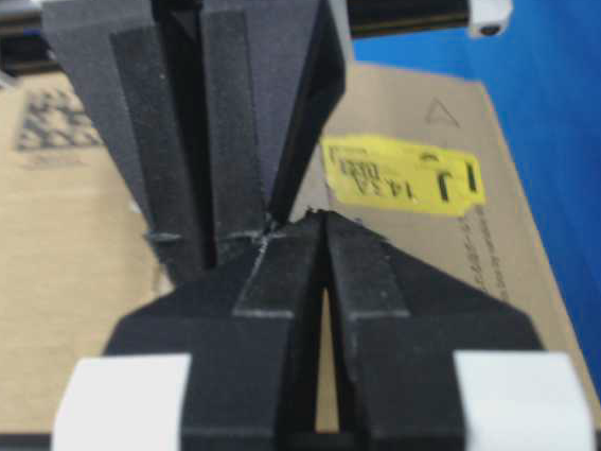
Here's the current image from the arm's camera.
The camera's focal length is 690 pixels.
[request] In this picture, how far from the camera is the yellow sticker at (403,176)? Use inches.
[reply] The depth is 9.6 in.
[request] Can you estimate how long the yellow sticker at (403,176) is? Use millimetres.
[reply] Maybe 59 mm.
